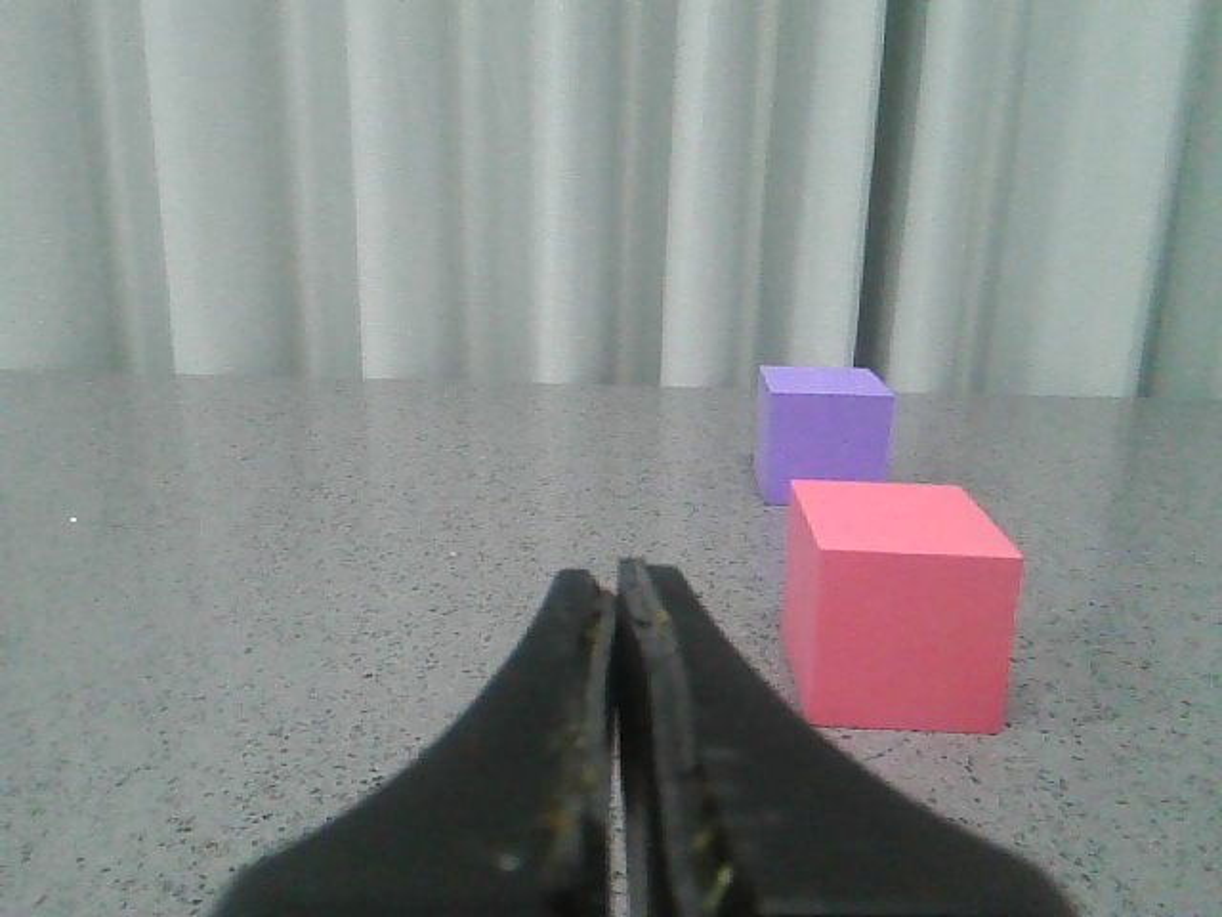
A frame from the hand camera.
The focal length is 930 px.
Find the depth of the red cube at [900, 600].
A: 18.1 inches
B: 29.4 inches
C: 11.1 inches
C
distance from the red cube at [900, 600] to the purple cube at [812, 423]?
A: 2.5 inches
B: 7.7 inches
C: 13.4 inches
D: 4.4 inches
B
